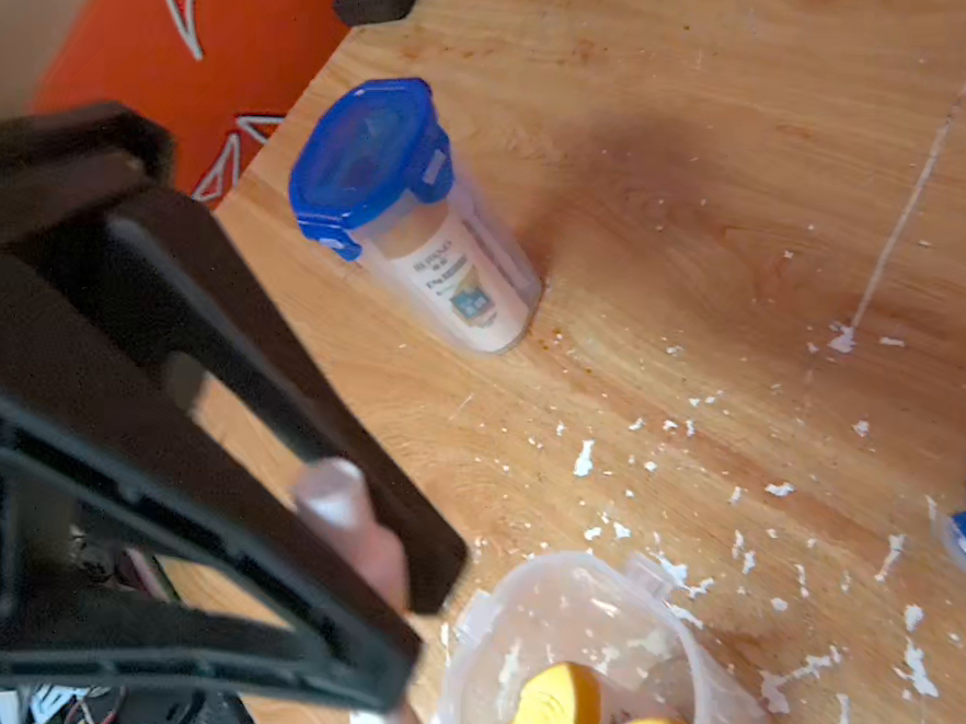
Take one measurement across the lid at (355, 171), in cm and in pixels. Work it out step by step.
True size ≈ 8.2 cm
Opposite edges: (294, 214), (436, 117)
Apparent size = √((436 − 294)² + (214 − 117)²) = 172 px
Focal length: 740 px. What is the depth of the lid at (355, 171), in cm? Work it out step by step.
Depth = focal length × true size ÷ apparent size = 740 × 8.2 ÷ 172 = 35.3 cm
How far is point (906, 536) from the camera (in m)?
0.311
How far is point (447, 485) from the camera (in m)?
0.436
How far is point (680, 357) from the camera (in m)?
0.398
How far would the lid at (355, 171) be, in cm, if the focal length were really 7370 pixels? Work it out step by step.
Depth = focal length × true size ÷ apparent size = 7370 × 8.2 ÷ 172 = 351.4 cm
